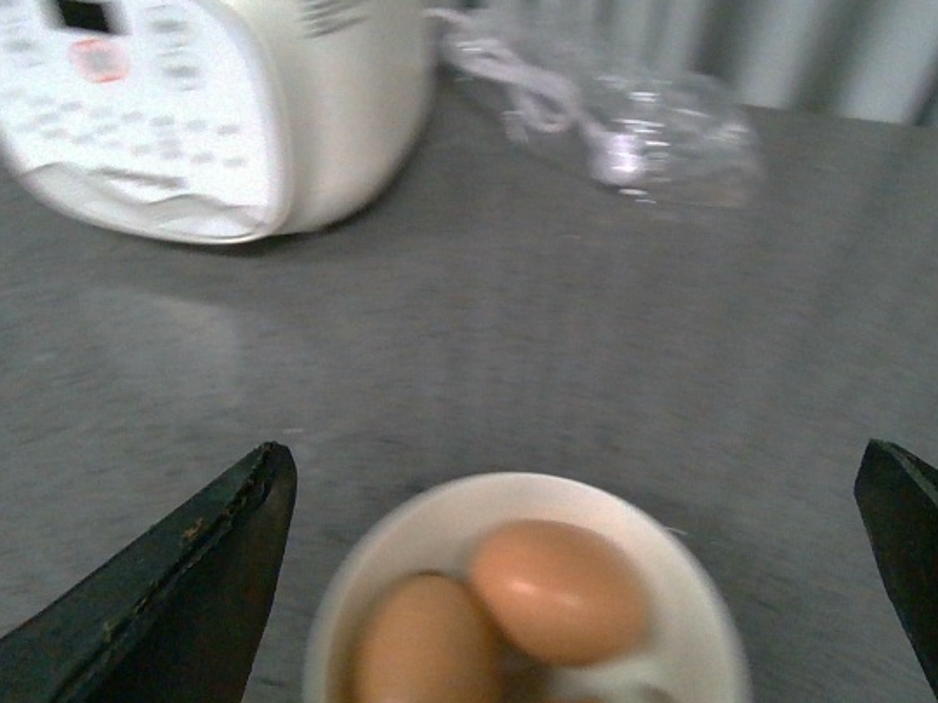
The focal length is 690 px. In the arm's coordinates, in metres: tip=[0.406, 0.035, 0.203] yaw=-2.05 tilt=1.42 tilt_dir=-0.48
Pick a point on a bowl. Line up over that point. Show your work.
Bowl: at (688, 670)
Where the gripper would land: below the picture
Offset right in the picture: about 0.050 m
Offset up in the picture: about 0.027 m
Picture right, in the arm's axes = (cos(yaw), sin(yaw)) = (cos(-2.05), sin(-2.05)) = (-0.461, -0.887)
Picture up, in the arm's axes = (-sin(yaw), cos(yaw)) = (0.887, -0.461)
Move = offset right * picture right + offset up * picture up = 0.050 * (-0.461, -0.887) + 0.027 * (0.887, -0.461) = (0.001, -0.057) m
New position = tip + move = (0.406, 0.035) + (0.001, -0.057) = (0.407, -0.022) m
Length of the move = sqrt(0.001^2 + (-0.057)^2) = 0.057 m
Lined up before the move (within 0.02 m)? 0.057 >= 0.02, so no
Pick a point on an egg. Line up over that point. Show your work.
Egg: at (565, 594)
Where the gripper would land: below the picture
Offset right in the picture: about 0.013 m
Offset up in the picture: about 0.044 m
Picture right, in the arm's axes = (cos(yaw), sin(yaw)) = (cos(-2.05), sin(-2.05)) = (-0.461, -0.887)
Picture up, in the arm's axes = (-sin(yaw), cos(yaw)) = (0.887, -0.461)
Move = offset right * picture right + offset up * picture up = 0.013 * (-0.461, -0.887) + 0.044 * (0.887, -0.461) = (0.033, -0.032) m
New position = tip + move = (0.406, 0.035) + (0.033, -0.032) = (0.439, 0.003) m
Length of the move = sqrt(0.033^2 + (-0.032)^2) = 0.046 m
Lined up before the move (within 0.02 m)? 0.046 >= 0.02, so no
